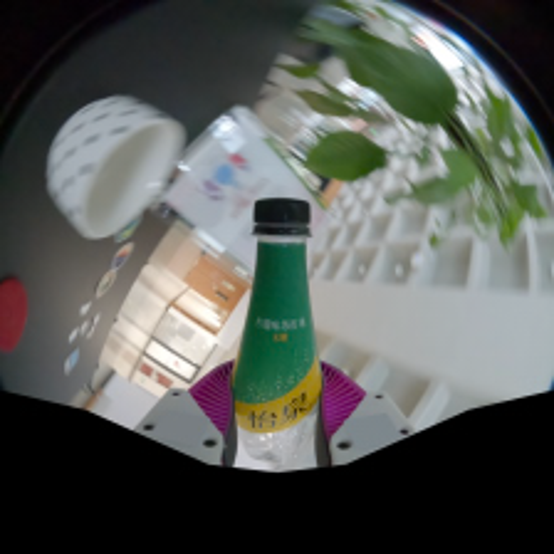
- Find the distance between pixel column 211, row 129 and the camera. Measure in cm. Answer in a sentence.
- From the viewpoint of this photo, pixel column 211, row 129 is 29.8 cm away.
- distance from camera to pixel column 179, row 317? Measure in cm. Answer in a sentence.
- The z-distance from the camera to pixel column 179, row 317 is 571.7 cm.
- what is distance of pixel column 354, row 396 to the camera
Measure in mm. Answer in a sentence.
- Pixel column 354, row 396 is at a depth of 96 mm.
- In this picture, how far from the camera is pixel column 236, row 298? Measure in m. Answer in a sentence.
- Pixel column 236, row 298 appears at a camera distance of 6.854 m.
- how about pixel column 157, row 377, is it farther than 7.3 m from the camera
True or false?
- false
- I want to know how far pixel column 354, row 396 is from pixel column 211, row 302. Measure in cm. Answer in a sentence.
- The estimated distance from pixel column 211, row 302 to pixel column 354, row 396 is 679.2 cm.
